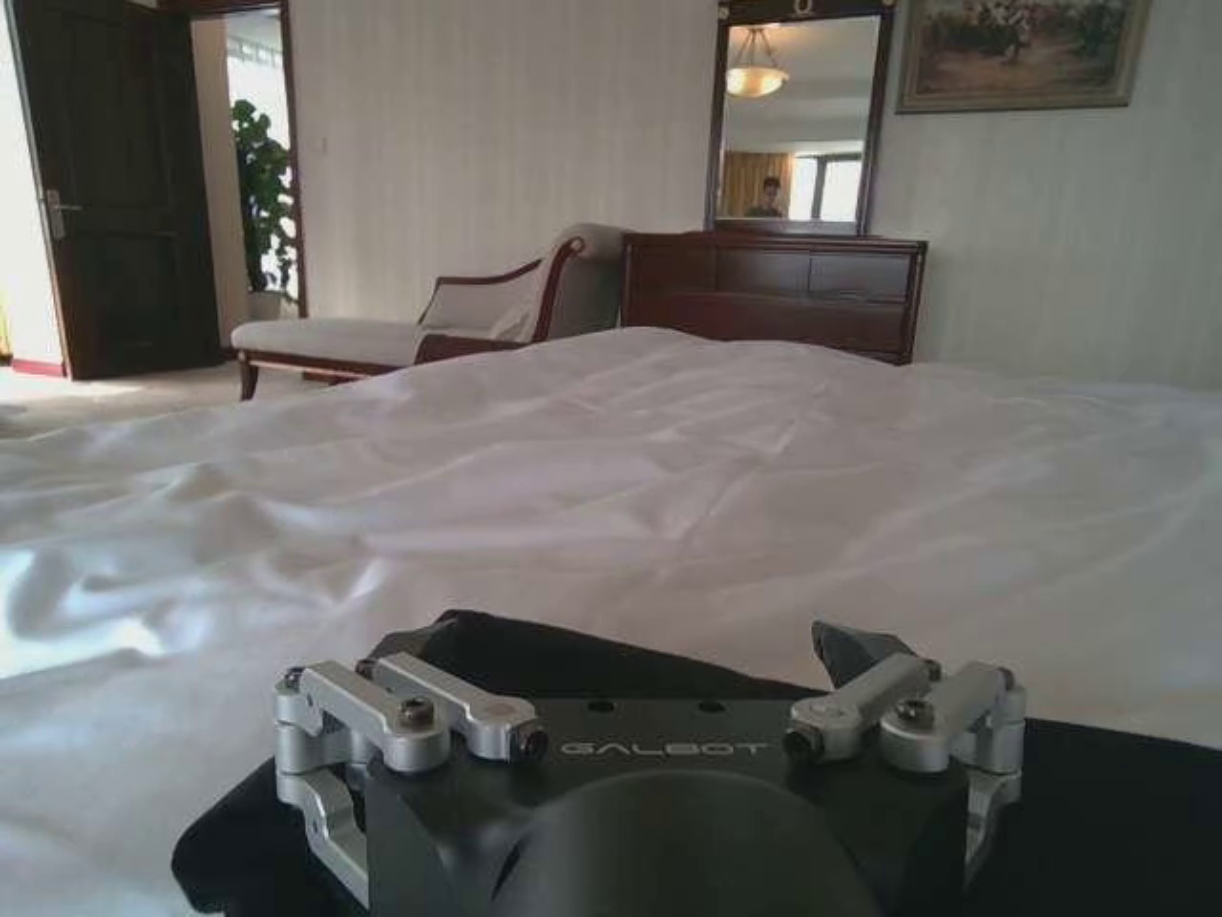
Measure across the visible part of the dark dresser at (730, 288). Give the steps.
Real span ≈ 112.6 cm
Edges: (625, 280), (918, 303)
Span in the image = sqrt((918 - 625)^2 + (303 - 280)^2) = 294 px
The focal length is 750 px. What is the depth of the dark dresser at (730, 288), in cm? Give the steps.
Distance from the camera = focal length * real span / span in the image = 750 * 112.6 / 294 = 287.2 cm
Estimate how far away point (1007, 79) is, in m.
2.814
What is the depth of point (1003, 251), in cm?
295.9
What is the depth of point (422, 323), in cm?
387.8
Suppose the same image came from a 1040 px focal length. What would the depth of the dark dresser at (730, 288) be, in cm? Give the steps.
Distance from the camera = focal length * real span / span in the image = 1040 * 112.6 / 294 = 398.3 cm
